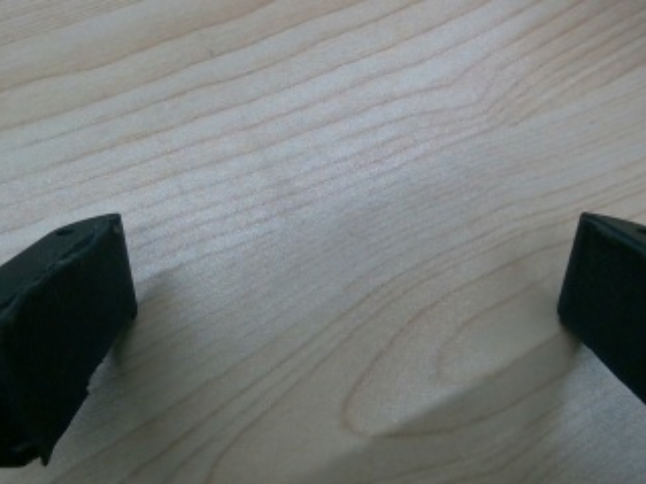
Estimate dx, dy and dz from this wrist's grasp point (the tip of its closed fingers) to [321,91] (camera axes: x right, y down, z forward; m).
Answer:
(-0.009, -0.046, 0.002)

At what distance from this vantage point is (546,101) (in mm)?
116

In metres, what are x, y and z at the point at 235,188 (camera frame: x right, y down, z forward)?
(-0.021, -0.013, 0.103)

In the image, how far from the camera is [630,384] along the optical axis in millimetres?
72

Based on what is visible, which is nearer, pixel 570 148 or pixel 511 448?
pixel 511 448

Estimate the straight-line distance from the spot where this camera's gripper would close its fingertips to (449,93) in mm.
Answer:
52

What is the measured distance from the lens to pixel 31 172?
102 mm

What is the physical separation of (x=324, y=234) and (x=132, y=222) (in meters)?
0.044

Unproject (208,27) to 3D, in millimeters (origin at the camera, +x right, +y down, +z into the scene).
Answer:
(-32, -60, 121)

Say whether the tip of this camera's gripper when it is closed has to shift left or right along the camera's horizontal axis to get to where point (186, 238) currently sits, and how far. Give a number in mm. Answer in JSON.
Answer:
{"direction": "left", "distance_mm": 39}

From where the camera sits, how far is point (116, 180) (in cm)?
10.2

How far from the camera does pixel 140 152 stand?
0.105m

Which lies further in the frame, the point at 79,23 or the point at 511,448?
the point at 79,23

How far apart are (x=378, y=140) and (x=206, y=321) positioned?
0.060 metres

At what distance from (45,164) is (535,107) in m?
0.124

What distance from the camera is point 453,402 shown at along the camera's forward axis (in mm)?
87

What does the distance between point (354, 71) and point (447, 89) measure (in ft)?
0.082

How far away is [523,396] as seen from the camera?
8.8 centimetres

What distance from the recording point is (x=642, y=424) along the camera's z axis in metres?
0.087

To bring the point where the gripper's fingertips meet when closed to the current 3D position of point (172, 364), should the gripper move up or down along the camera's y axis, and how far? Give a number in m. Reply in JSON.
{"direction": "down", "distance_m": 0.018}

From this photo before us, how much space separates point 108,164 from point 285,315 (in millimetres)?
57

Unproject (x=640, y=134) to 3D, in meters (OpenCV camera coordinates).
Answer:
(0.082, -0.028, 0.114)

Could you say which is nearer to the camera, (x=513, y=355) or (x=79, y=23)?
(x=513, y=355)

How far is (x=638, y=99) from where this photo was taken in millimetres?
118

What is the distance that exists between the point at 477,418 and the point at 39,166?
113 mm
